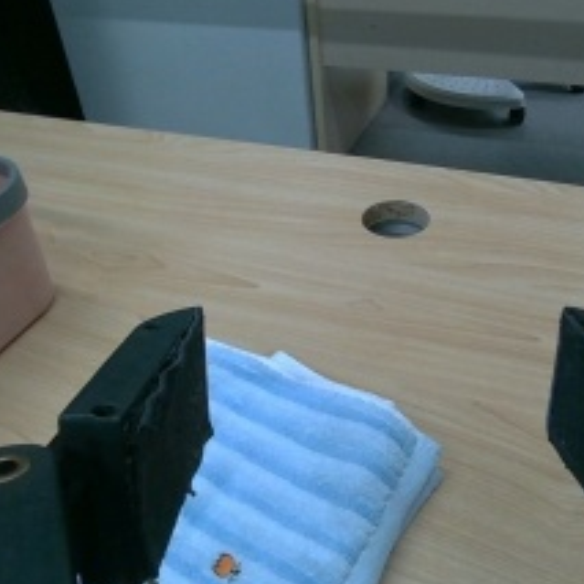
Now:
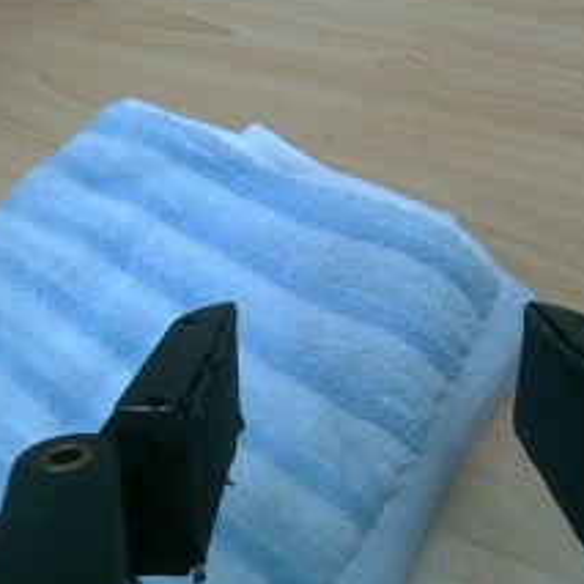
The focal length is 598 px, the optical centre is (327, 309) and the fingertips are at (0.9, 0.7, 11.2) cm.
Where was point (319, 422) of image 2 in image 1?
[326, 513]
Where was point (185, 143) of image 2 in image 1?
[242, 365]
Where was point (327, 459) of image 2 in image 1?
[331, 530]
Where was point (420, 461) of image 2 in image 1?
[378, 530]
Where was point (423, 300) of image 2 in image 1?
[376, 448]
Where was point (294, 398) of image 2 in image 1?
[313, 503]
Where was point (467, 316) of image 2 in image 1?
[399, 455]
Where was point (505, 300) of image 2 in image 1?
[420, 447]
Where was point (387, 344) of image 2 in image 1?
[358, 471]
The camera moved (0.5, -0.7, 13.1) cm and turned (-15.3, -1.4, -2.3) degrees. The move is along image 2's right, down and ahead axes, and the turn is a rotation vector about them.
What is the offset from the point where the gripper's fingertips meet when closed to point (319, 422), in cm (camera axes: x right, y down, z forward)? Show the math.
Match in image 1: (326, 513)
Lens distortion: small
Corrected for the turn = (326, 513) rotated by (15.3, 1.4, 2.3) degrees = (336, 346)
Shift in y = 346 - 422 = -76 px
Pixels from centre = 346 - 309 = 37 px
Depth = (focal length * move down - pixels from centre * move ahead) / shift = (598 * (-0.7) - 37 * 13.1) / (-76) = (-418.6 - 484.7) / (-76) = -903.3 / (-76) = 11.9 cm
Right of the camera = (x - centre x) * depth / focal length = (319 - 327) * 11.9 / 598 = -0.2 cm
Down from the camera = (y - centre y) * depth / focal length = (422 - 309) * 11.9 / 598 = 2.2 cm
From the fingertips = (right, down, depth) - fingertips = (-0.2, 2.2, 11.9) - (0.9, 0.7, 11.2) = (-1.1, 1.5, 0.7) cm
Is that point where the fingertips would close? maybe
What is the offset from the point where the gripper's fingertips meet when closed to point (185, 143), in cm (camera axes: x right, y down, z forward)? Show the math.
Match in image 1: (242, 365)
Lens distortion: small
Corrected for the turn = (242, 365) rotated by (15.3, 1.4, 2.3) degrees = (257, 201)
Shift in x = 257 - 185 = 72 px
Pixels from centre = 257 - 327 = -70 px
Depth = (focal length * move right - pixels from centre * move ahead) / shift = (598 * 0.5 - (-70) * 13.1) / 72 = (299 - (-917)) / 72 = 1216 / 72 = 16.9 cm
Right of the camera = (x - centre x) * depth / focal length = (185 - 327) * 16.9 / 598 = -4.0 cm
Down from the camera = (y - centre y) * depth / focal length = (143 - 309) * 16.9 / 598 = -4.7 cm
From the fingertips = (right, down, depth) - fingertips = (-4.0, -4.7, 16.9) - (0.9, 0.7, 11.2) = (-4.9, -5.4, 5.7) cm
Is that point where the fingertips would close? no
